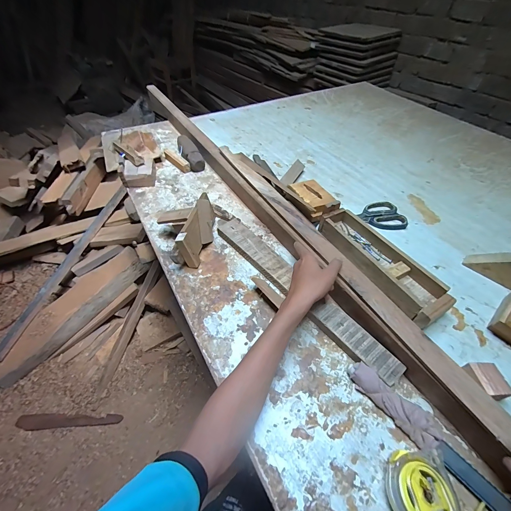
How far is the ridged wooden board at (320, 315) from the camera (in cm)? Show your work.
Edges: (221, 219), (399, 381)
Real span ≈ 42.4 cm
Span in pixels = √((399 - 221)² + (381 - 219)²) = 241 px
Focal length ≈ 260 px
Depth = focal length × real span / span in pixels = 260 × 42.4 / 241 = 45.7 cm
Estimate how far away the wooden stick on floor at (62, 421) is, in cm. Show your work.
Edges: (15, 424), (122, 416)
Real span ≈ 40.4 cm
Span in pixels = √((122 - 15)² + (424 - 416)²) = 107 px
Depth = focal length × real span / span in pixels = 260 × 40.4 / 107 = 98.2 cm
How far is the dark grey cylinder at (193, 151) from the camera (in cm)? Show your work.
Edges: (179, 136), (202, 171)
Real span ≈ 12.1 cm
Span in pixels = √((202 - 179)² + (171 - 136)²) = 42 px
Depth = focal length × real span / span in pixels = 260 × 12.1 / 42 = 74.9 cm
